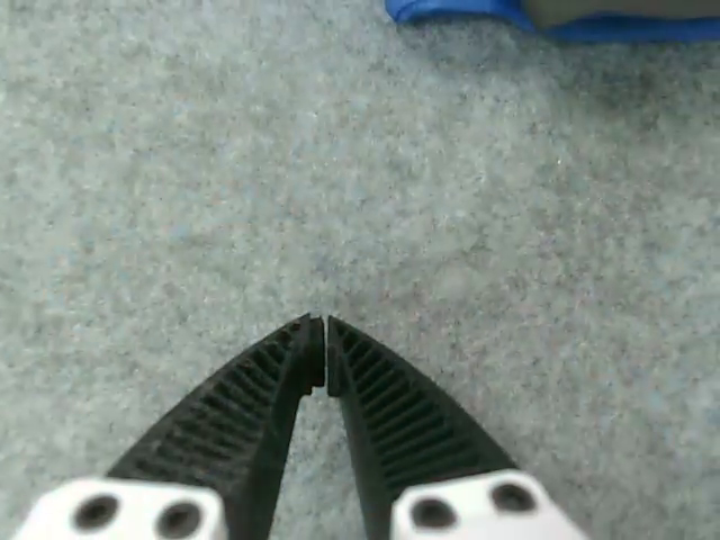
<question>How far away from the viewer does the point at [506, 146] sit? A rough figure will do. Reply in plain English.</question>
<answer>Looks like 14 cm.</answer>
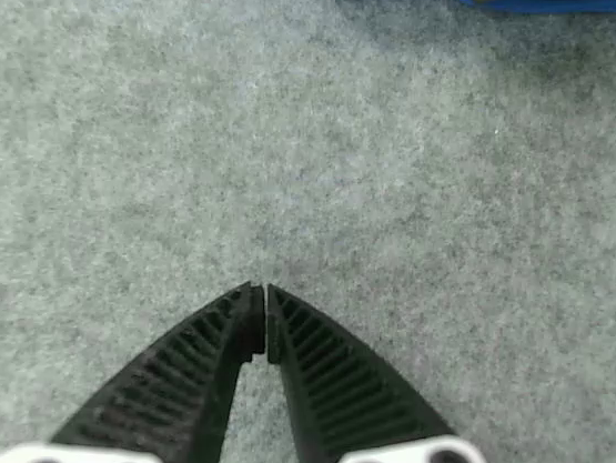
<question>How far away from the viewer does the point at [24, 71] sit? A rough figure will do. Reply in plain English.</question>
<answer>Looks like 14 cm.</answer>
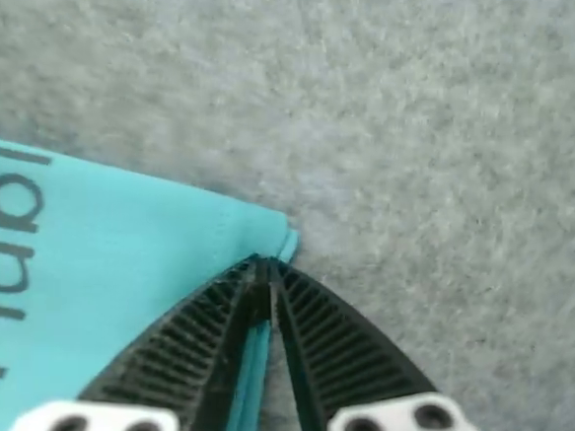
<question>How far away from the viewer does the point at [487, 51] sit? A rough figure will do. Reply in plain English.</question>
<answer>Looks like 13 cm.</answer>
